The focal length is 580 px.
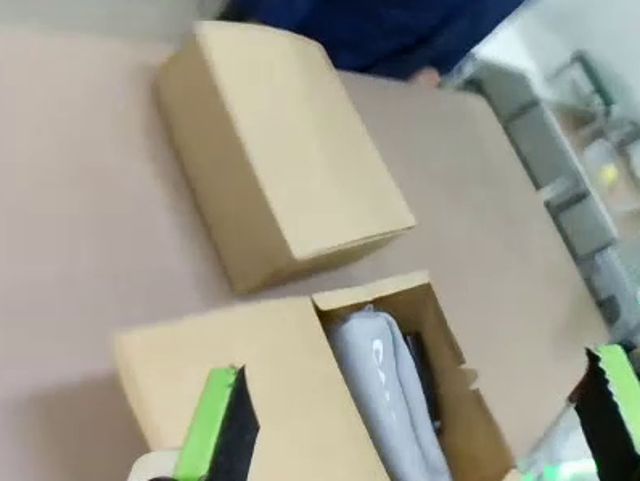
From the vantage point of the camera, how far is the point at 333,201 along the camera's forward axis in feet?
1.741

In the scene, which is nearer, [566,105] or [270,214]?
[270,214]

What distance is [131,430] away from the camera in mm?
406

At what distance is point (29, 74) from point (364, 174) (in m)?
0.337

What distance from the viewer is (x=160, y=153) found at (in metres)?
0.540

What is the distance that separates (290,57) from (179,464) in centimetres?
53.2

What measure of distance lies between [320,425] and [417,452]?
4.74 inches

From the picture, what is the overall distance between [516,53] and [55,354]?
1592 millimetres

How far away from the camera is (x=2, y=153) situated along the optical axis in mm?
424

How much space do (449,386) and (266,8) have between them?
0.523m

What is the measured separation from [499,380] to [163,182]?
0.511 m

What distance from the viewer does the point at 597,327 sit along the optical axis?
42.59 inches

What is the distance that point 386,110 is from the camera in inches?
34.43

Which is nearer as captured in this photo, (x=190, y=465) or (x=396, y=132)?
(x=190, y=465)

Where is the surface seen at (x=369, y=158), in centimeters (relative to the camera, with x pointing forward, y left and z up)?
(59.7, -5.0, 8.5)

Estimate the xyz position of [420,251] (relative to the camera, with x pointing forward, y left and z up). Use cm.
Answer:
(76.4, -13.2, -1.5)

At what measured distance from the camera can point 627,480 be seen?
0.095 metres

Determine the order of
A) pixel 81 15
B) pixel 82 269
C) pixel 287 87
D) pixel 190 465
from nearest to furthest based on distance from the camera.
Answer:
pixel 190 465 → pixel 82 269 → pixel 287 87 → pixel 81 15

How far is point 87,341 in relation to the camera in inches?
16.34

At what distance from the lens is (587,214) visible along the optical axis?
2180 mm

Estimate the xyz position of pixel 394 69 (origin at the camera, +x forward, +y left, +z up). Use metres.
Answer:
(0.957, -0.123, 0.290)

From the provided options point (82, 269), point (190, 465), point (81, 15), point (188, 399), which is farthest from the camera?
point (81, 15)

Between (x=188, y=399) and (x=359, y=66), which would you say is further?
(x=359, y=66)
